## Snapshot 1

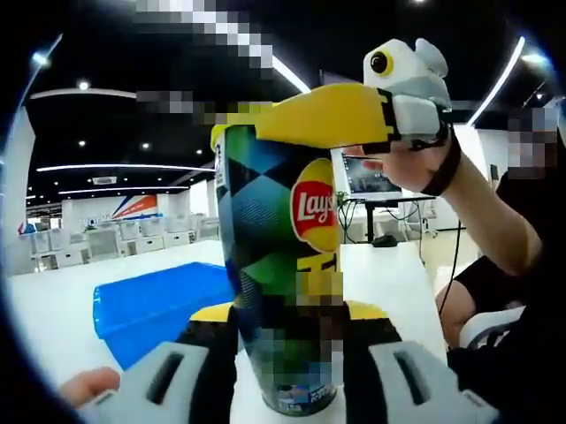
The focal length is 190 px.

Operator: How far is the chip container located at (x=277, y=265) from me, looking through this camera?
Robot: 7.5 centimetres.
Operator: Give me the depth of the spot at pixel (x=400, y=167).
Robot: 16.1 centimetres.
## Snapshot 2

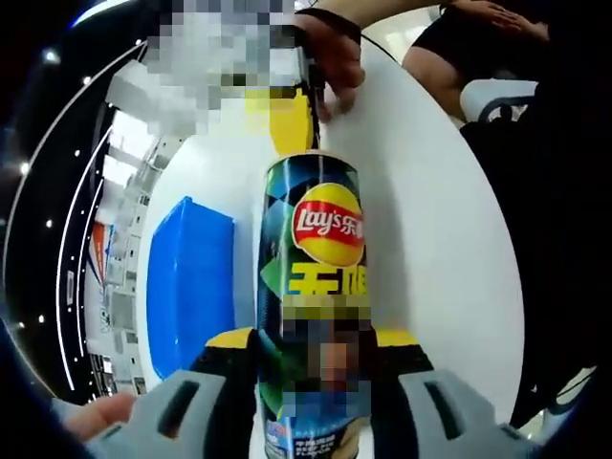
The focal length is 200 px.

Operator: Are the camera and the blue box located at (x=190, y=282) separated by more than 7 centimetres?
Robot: Yep.
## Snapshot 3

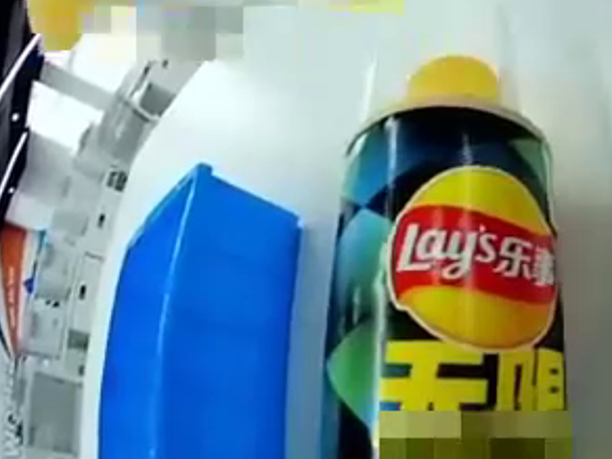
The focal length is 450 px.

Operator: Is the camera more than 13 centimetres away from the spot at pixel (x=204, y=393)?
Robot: Yep.
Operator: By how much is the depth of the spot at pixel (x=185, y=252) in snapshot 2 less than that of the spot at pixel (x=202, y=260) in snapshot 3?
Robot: 4.9 centimetres.
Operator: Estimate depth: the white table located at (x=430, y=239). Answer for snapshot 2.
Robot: 11.8 centimetres.
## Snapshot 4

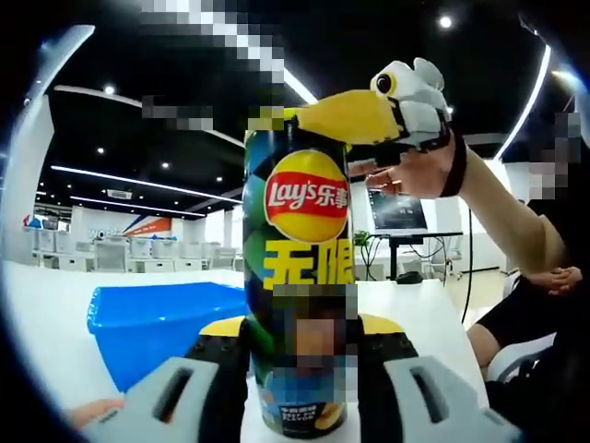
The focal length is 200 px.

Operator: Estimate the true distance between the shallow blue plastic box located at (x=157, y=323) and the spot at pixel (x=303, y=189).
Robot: 15.7 centimetres.
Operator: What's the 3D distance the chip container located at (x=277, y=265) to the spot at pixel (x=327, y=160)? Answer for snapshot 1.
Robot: 5.1 centimetres.
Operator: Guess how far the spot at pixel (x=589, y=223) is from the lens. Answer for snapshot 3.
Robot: 12.3 centimetres.
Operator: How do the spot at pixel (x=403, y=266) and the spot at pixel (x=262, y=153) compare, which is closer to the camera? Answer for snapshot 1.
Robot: The spot at pixel (x=262, y=153).
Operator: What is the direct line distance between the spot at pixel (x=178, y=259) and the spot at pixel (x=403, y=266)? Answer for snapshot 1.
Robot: 78.0 centimetres.
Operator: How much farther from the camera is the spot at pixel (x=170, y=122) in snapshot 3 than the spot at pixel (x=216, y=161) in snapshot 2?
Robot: 53.3 centimetres.
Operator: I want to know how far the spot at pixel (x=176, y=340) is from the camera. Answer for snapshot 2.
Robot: 12.8 centimetres.
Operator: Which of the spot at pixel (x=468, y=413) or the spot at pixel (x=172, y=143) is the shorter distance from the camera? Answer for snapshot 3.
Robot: The spot at pixel (x=468, y=413).
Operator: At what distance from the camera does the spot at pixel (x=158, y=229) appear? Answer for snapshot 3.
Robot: 29.5 centimetres.
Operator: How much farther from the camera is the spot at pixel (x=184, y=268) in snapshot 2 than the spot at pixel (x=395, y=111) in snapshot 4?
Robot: 7.1 centimetres.
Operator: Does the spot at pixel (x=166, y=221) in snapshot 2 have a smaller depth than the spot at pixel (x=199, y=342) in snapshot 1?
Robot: Nope.
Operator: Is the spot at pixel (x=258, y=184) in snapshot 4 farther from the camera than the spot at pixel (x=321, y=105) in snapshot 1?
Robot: Yep.
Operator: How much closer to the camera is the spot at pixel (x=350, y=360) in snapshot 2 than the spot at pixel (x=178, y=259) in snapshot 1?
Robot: 57.4 centimetres.
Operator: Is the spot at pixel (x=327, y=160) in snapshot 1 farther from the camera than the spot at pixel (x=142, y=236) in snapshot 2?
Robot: Nope.
